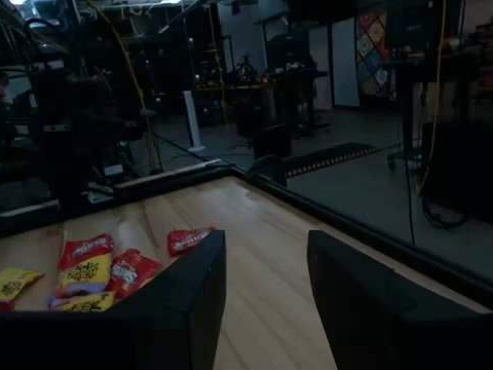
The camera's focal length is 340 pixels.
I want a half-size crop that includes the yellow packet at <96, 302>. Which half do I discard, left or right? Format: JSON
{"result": "right"}
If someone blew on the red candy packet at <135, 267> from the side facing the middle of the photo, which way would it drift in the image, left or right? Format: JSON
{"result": "left"}
